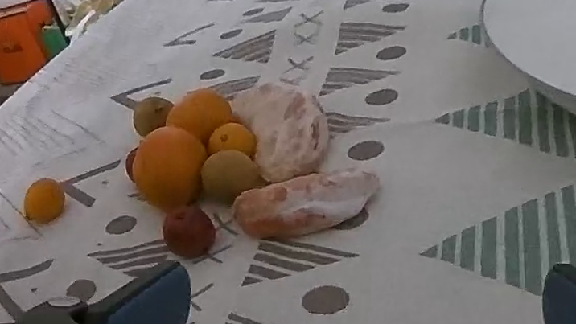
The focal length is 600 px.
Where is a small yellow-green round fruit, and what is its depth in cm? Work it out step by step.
Position in the image: (228, 175)
Endpoints: (203, 189), (253, 161)
Span in the image = √((253 − 203)² + (189 − 161)²) = 57 px
Actual span ≈ 2.9 cm
Distance from the camera = focal length × actual span / span in the image = 600 × 2.9 / 57 = 30.5 cm
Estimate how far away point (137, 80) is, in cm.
42.6
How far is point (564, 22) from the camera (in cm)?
34.0
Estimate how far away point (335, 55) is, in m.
0.395
